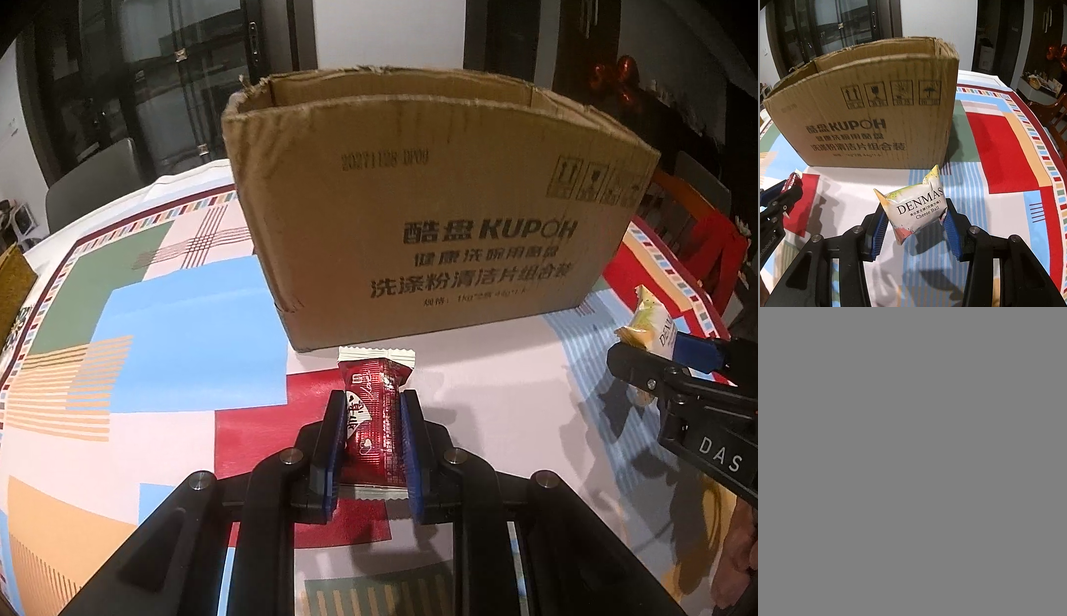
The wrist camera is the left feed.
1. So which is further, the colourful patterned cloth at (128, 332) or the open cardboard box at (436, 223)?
colourful patterned cloth
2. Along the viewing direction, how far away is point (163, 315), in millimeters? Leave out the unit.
218
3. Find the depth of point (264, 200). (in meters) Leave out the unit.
0.106
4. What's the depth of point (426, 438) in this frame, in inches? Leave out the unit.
3.2
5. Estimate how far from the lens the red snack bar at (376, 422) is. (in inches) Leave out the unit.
4.1
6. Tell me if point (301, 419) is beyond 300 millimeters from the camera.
No.
